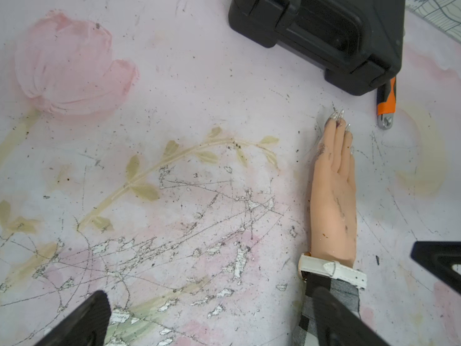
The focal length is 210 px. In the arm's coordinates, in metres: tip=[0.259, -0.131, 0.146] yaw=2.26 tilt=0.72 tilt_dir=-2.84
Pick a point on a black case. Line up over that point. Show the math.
Black case: at (345, 33)
Going straight down, the gripper lands at: (172, 259)
Offset right in the image: about 0.211 m
Offset up in the image: about 0.263 m
Image right, in the arm's axes = (cos(yaw), sin(yaw)) = (cos(2.26), sin(2.26)) = (-0.636, 0.772)
Image up, in the arm's axes = (-sin(yaw), cos(yaw)) = (-0.772, -0.636)
Move = offset right * image right + offset up * image up = 0.211 * (-0.636, 0.772) + 0.263 * (-0.772, -0.636) = (-0.337, -0.004) m
New position = tip + move = (0.259, -0.131) + (-0.337, -0.004) = (-0.078, -0.135) m
Length of the move = sqrt((-0.337)^2 + (-0.004)^2) = 0.337 m
Lined up already (within 0.02 m)? 0.337 >= 0.02, so no
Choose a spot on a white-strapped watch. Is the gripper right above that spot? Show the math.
White-strapped watch: at (332, 269)
Going straight down, the gripper lands at: (172, 259)
Offset right in the image: about 0.159 m
Offset up in the image: about -0.011 m
Image right, in the arm's axes = (cos(yaw), sin(yaw)) = (cos(2.26), sin(2.26)) = (-0.636, 0.772)
Image up, in the arm's axes = (-sin(yaw), cos(yaw)) = (-0.772, -0.636)
Move = offset right * image right + offset up * image up = 0.159 * (-0.636, 0.772) + (-0.011) * (-0.772, -0.636) = (-0.093, 0.130) m
New position = tip + move = (0.259, -0.131) + (-0.093, 0.130) = (0.166, -0.001) m
Length of the move = sqrt((-0.093)^2 + 0.130^2) = 0.160 m
Lined up (within 0.02 m)? 0.160 >= 0.02, so no
